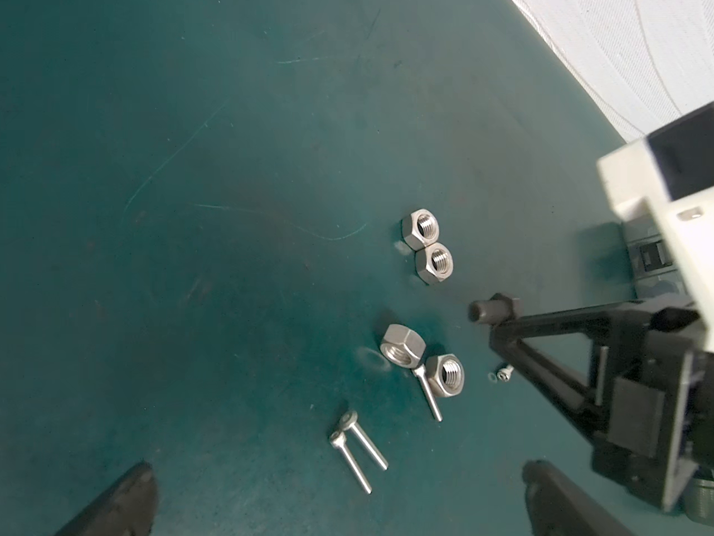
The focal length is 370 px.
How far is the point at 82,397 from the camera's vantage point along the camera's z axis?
0.466 ft

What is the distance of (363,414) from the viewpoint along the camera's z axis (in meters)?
0.206

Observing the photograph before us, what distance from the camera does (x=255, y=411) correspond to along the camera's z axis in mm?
176

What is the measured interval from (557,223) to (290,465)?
0.319 meters

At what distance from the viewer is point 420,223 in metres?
0.253

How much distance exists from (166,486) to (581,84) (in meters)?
0.583

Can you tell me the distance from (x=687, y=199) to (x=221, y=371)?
0.209m

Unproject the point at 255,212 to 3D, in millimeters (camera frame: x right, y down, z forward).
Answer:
(-56, -28, 202)

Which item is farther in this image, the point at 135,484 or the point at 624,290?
the point at 624,290

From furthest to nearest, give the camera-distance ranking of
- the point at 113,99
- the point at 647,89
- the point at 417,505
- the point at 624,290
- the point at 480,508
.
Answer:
the point at 647,89 → the point at 624,290 → the point at 480,508 → the point at 417,505 → the point at 113,99

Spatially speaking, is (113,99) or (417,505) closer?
(113,99)

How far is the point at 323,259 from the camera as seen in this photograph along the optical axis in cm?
21.7

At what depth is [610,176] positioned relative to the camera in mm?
173

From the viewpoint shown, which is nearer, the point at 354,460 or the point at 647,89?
the point at 354,460

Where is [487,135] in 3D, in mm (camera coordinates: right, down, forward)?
(115, -110, 341)

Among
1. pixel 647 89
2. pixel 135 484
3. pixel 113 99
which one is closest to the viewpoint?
pixel 135 484

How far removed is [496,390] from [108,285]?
244 mm

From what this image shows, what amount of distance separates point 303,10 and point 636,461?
298mm

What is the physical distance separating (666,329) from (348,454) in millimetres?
157

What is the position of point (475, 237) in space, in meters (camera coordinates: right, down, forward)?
(0.091, -0.022, 0.296)

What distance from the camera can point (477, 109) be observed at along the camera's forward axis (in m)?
0.343

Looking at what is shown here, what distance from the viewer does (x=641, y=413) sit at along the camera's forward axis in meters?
0.153

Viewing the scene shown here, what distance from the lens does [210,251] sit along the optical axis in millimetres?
183
